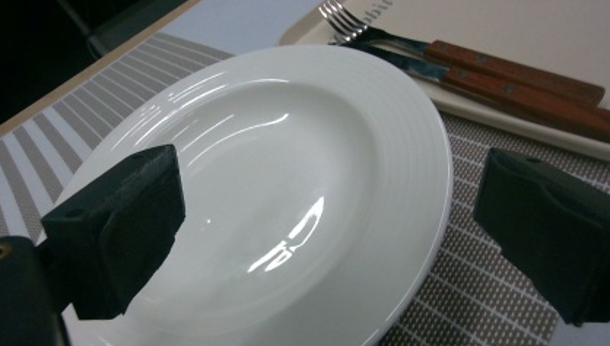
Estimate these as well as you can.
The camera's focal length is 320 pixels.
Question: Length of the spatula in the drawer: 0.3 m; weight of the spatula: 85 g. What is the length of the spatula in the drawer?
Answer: The spatula in the drawer is 0.3 m long.

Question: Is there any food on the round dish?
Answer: No, it's empty.

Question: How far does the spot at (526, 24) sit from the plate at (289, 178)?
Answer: About 193 mm

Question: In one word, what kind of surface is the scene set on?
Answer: Table

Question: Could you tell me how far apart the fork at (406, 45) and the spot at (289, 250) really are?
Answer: About 168 mm

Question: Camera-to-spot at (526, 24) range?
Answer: About 213 mm

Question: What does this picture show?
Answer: A shiny white plate sits on a striped mat between two dark gripper fingers, with wooden-handled cutlery resting on a pale tray behind it.

